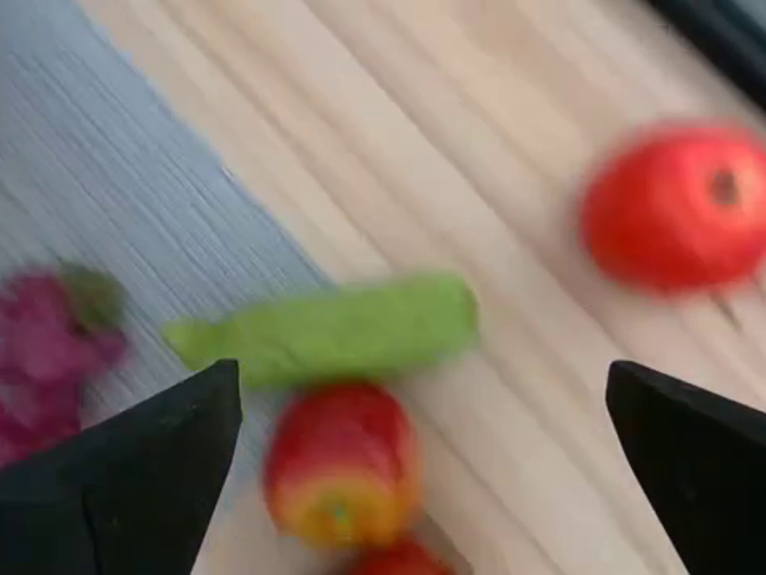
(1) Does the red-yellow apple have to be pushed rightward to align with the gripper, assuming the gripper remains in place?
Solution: yep
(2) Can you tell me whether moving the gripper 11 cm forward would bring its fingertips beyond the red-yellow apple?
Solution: yep
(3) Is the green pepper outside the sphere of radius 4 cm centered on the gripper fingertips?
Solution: yep
